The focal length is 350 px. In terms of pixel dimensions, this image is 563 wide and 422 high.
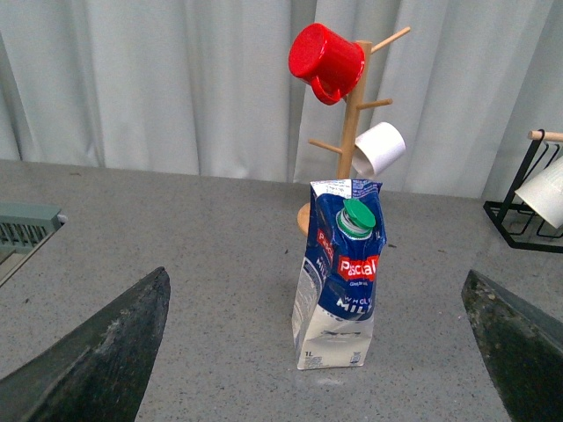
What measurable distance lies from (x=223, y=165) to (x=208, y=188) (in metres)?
0.067

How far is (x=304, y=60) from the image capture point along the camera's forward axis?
0.419m

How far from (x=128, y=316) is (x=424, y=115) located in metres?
0.672

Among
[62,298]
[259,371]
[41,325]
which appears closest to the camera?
[259,371]

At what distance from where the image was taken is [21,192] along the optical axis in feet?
2.102

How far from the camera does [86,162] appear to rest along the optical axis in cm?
74.1

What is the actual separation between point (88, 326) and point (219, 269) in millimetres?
435

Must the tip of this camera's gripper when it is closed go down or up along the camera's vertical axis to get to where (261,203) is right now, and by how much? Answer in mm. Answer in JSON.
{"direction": "up", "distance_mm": 43}

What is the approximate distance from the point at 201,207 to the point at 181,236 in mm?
93

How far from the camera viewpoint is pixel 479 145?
0.660 meters

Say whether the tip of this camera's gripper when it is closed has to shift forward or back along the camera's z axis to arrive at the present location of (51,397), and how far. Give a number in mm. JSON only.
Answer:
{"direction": "back", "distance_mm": 45}

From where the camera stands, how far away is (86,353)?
0.066m

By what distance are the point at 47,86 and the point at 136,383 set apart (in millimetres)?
755

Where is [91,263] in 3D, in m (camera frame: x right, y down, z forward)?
(-0.270, 0.067, 0.497)

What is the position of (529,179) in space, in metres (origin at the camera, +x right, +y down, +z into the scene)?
(0.438, -0.065, 0.615)

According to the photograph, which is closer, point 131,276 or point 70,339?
point 70,339

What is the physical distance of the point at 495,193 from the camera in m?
0.729

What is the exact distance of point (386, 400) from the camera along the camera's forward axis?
1.171 feet

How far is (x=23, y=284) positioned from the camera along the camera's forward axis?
0.457m

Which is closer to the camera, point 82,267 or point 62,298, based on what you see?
point 62,298

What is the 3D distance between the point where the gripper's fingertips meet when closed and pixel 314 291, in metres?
0.253

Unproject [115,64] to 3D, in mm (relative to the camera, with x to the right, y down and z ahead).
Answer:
(-297, -274, 627)

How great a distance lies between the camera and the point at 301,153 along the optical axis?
0.687 metres

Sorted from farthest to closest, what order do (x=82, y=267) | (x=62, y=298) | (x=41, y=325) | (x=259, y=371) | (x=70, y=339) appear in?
(x=82, y=267) > (x=62, y=298) > (x=41, y=325) > (x=259, y=371) > (x=70, y=339)

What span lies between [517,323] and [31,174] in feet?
2.745

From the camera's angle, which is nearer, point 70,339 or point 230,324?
point 70,339

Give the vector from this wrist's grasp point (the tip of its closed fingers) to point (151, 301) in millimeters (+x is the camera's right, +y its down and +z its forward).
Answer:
(-42, 2, -16)
